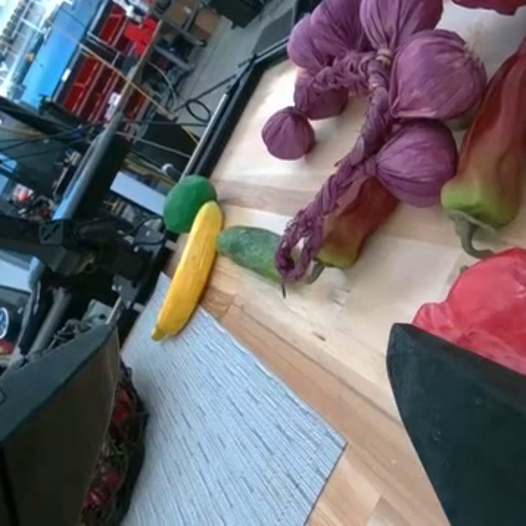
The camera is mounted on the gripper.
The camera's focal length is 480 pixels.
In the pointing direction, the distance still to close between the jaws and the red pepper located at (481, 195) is 12.7 cm.
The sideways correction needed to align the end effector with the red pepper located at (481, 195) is 11.8 cm to the right.
